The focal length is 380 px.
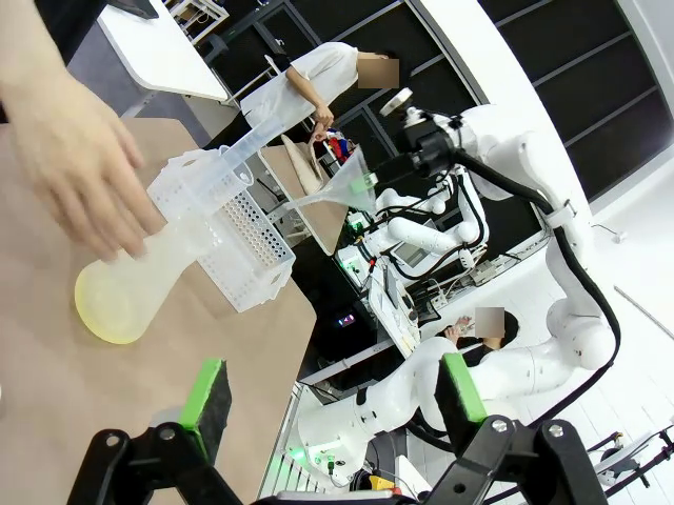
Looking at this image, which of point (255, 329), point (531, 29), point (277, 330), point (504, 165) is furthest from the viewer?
point (531, 29)

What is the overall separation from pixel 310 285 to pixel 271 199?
1881 mm

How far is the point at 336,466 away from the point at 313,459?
0.063 metres

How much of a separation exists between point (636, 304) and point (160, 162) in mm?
3418

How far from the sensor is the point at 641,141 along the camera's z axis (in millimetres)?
3573

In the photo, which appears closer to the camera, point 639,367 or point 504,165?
point 504,165

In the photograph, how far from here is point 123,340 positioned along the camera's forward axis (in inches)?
15.27

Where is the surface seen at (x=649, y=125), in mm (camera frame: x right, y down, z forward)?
(4036, -1716, 3479)

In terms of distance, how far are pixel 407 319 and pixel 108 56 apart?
9.980 feet

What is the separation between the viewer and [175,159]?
57.4 centimetres

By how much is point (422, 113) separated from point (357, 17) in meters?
4.474

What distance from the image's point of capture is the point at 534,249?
4.383 m

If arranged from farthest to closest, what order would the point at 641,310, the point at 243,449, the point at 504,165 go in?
1. the point at 641,310
2. the point at 504,165
3. the point at 243,449

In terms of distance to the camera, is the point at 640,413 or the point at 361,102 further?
the point at 361,102

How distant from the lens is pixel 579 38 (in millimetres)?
3299

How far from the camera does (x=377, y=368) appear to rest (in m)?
2.611

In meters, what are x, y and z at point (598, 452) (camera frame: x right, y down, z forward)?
(1.136, 0.838, 1.210)

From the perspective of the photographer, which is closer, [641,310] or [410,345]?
[410,345]

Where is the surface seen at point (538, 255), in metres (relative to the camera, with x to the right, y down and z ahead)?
(2.494, -0.047, 4.236)

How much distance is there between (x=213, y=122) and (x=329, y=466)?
3.664 meters

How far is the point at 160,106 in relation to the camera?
2.745m

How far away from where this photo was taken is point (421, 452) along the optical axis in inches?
109.22

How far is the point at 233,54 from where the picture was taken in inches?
175.24
